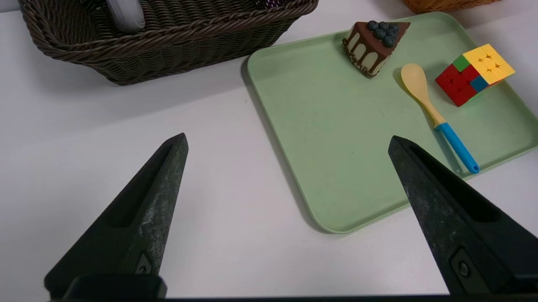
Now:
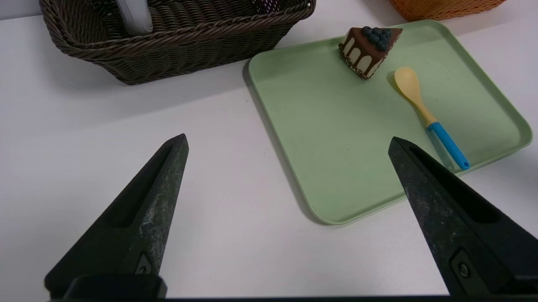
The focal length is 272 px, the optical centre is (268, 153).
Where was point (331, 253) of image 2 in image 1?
[335, 264]
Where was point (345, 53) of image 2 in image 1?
[349, 49]
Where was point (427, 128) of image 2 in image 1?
[434, 129]
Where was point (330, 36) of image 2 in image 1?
[333, 31]
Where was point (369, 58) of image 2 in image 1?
[375, 54]
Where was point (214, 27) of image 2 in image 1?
[210, 25]
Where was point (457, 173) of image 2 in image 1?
[466, 177]
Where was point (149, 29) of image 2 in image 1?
[141, 25]
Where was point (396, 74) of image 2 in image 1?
[403, 72]
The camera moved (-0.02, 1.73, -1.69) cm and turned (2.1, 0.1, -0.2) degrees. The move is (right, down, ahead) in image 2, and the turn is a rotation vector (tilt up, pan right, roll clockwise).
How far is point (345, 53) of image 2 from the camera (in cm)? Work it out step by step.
In image 1: (349, 49)
Lens distortion: small
With the camera's turn undone = (349, 49) rotated by (-2.1, -0.1, 0.2) degrees = (348, 61)
Shift in y = 61 − 53 = 8 px, too small to triangulate
Depth ≈ 42.1 cm
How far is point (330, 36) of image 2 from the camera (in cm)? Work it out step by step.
In image 1: (333, 31)
Lens distortion: small
With the camera's turn undone = (333, 31) rotated by (-2.1, -0.1, 0.2) degrees = (332, 43)
Shift in y = 43 − 36 = 7 px, too small to triangulate
Depth ≈ 45.5 cm
